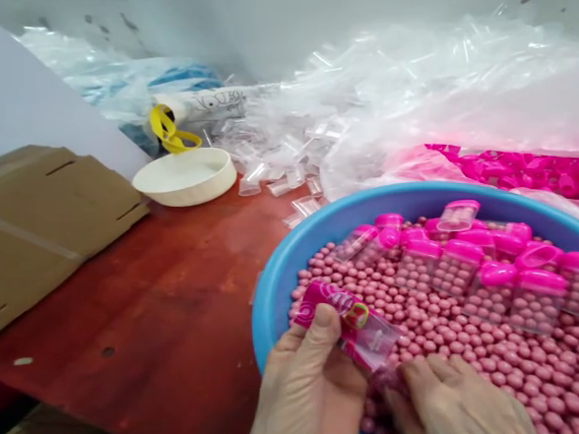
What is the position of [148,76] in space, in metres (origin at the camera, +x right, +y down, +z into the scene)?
(-0.273, -0.371, 0.653)

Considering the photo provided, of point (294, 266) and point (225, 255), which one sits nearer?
point (294, 266)

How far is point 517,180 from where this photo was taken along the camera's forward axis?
1.263ft

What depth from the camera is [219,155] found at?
2.113 feet

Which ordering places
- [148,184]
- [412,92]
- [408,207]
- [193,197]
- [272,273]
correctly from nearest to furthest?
[272,273] < [408,207] < [412,92] < [193,197] < [148,184]

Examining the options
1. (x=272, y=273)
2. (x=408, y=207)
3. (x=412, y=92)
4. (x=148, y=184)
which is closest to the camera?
(x=272, y=273)

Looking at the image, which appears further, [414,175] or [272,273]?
[414,175]

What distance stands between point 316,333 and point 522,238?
0.243 metres

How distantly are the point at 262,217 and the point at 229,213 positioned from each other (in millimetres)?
64

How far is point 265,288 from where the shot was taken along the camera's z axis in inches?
11.95

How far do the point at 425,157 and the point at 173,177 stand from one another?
1.674 ft

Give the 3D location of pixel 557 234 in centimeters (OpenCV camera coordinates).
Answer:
(27.1, 2.7, 27.0)

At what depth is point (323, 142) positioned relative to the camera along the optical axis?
0.552 m

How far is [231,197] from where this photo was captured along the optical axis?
1.987 ft

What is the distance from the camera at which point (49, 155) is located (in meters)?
0.477

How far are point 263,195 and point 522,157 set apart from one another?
1.439 ft

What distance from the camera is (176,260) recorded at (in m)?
0.521

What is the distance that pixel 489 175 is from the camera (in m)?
0.385

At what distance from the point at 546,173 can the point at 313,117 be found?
0.420 meters

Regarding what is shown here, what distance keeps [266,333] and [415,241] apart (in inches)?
7.01

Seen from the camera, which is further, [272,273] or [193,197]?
[193,197]

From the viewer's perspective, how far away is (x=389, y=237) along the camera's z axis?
309 millimetres

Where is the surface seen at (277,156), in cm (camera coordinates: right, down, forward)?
(-2.2, -15.8, 60.9)
